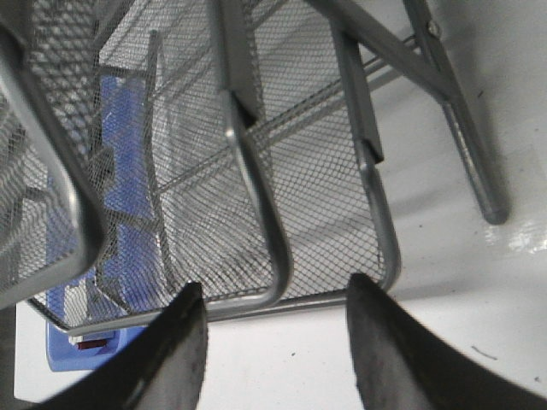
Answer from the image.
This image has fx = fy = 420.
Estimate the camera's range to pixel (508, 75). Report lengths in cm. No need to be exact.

I'd estimate 19 centimetres.

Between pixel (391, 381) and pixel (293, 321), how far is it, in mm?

Approximately 194 millimetres.

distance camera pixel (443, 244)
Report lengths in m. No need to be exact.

Depth: 0.20 metres.

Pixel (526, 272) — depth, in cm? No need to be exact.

It's roughly 17 centimetres from the lens.

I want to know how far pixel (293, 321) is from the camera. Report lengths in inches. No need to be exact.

It's about 10 inches away.

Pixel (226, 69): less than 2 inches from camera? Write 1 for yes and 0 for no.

0

